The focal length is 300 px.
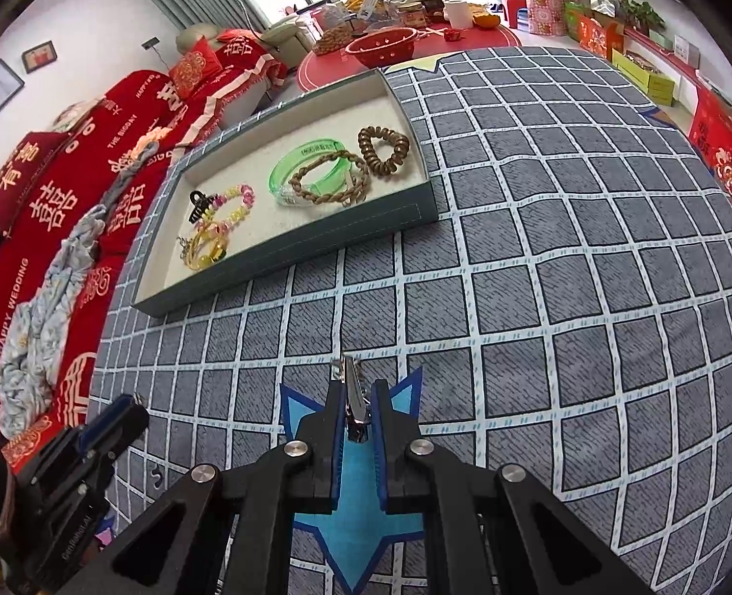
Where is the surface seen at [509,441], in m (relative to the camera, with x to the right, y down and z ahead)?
(0.069, 0.067, 0.120)

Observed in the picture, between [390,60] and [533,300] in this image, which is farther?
[390,60]

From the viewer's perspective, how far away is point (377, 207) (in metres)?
0.171

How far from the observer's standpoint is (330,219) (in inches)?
6.87

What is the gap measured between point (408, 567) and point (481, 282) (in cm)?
16.0

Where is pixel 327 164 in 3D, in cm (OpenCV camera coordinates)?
(-3.3, -11.9, 24.9)

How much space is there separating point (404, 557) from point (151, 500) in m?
0.225

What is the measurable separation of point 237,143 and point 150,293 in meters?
0.204

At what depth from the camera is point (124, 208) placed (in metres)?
0.813

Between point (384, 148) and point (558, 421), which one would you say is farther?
point (384, 148)

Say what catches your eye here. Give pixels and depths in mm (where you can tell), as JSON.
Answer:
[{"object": "tray", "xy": [290, 254], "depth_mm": 201}, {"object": "silver hair clip", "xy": [352, 397]}]

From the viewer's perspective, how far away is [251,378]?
0.613 feet

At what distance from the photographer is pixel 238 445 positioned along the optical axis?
6.62 inches

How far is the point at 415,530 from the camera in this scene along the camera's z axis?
0.376 feet

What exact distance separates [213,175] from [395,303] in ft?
1.061

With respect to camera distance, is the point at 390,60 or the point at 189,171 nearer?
the point at 189,171

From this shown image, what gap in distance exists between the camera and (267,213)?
24.9 centimetres

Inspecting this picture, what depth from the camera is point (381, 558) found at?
112 millimetres
